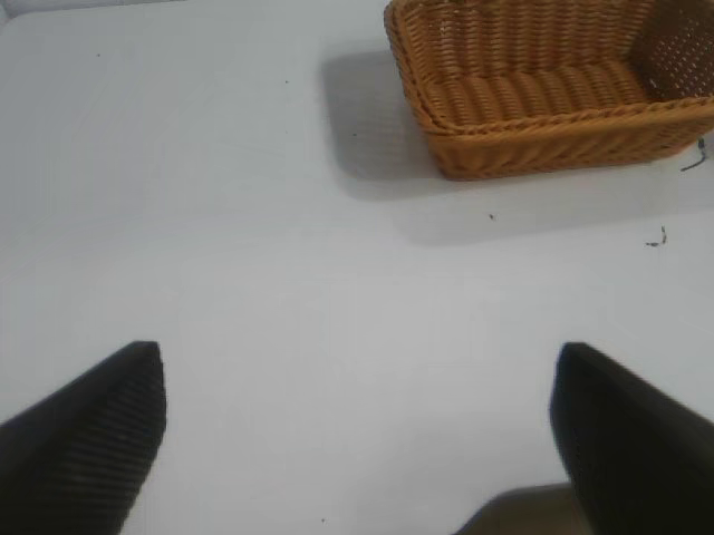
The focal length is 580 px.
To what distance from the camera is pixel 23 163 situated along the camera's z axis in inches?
18.38

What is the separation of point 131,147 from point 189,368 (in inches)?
8.41

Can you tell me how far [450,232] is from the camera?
419 mm

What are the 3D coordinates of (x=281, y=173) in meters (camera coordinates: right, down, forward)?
(-0.065, -0.063, 0.457)

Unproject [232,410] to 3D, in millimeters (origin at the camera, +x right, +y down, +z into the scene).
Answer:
(-78, 94, 343)

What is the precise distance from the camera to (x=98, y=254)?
0.41 metres

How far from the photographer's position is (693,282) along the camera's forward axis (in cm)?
39.4

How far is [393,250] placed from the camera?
1.347ft

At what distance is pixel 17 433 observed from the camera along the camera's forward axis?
84 millimetres

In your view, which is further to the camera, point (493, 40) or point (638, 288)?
point (493, 40)

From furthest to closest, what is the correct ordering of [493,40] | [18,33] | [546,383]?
[18,33] > [493,40] > [546,383]

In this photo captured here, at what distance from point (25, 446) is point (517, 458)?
291mm

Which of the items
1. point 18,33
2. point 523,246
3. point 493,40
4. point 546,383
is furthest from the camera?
point 18,33

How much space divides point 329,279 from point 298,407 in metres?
0.09

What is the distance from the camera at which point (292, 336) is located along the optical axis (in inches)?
14.62

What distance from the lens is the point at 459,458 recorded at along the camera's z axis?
0.32 metres

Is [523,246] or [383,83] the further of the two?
[383,83]

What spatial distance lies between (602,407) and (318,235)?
12.94 inches

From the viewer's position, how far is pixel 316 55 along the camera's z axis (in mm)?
548

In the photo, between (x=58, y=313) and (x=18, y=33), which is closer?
(x=58, y=313)

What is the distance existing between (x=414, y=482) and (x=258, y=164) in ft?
0.89

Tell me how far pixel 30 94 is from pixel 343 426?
415mm

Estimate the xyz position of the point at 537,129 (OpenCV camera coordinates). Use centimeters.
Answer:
(11.1, -7.9, 37.1)
